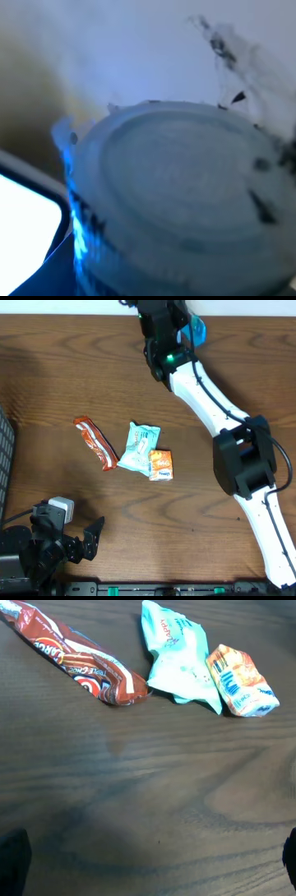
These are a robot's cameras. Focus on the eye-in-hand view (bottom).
Query: Tell me the width of the orange packet at 241,681 in the real world. Tell me briefly.
Result: Approximately 0.044 m.
Query: Tell me how far it is between the orange packet at 241,681 and the red snack bar at 68,663. Tell me briefly.
Result: My estimate is 0.158 m.
Query: Can you estimate how long the orange packet at 241,681 is? Tell me briefly.
Result: Somewhere around 0.082 m.
